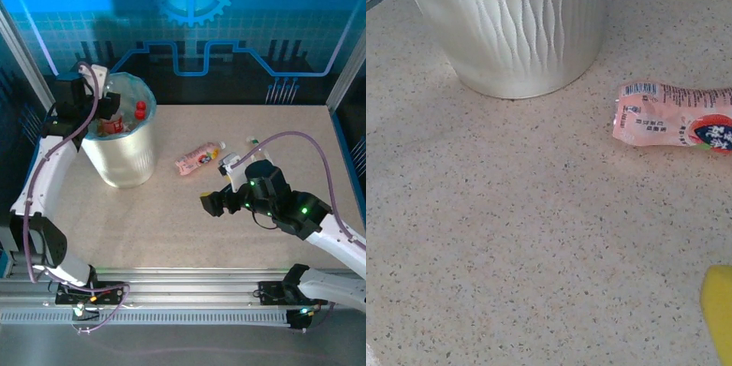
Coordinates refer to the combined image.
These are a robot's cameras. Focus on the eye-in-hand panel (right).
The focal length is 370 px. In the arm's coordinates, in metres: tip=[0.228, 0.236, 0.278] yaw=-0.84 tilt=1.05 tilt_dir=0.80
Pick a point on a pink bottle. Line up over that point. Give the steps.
Pink bottle: pixel (706, 119)
Where the gripper would land: (568, 357)
Error right in the image ≈ 0.150 m
Error up in the image ≈ 0.196 m
Image right, in the arm's axes = (cos(yaw), sin(yaw)) = (cos(-0.84), sin(-0.84)) = (0.667, -0.745)
Image up, in the arm's axes = (-sin(yaw), cos(yaw)) = (0.745, 0.667)
Move = error right · image right + error up · image up = 0.150 · (0.667, -0.745) + 0.196 · (0.745, 0.667) = (0.246, 0.019) m
Target = tip + move = (0.228, 0.236) + (0.246, 0.019) = (0.474, 0.255) m
Distance to move = √(0.246² + 0.019²) = 0.247 m
Lined up before the move (within 0.02 m)? 0.247 ≥ 0.02, so no
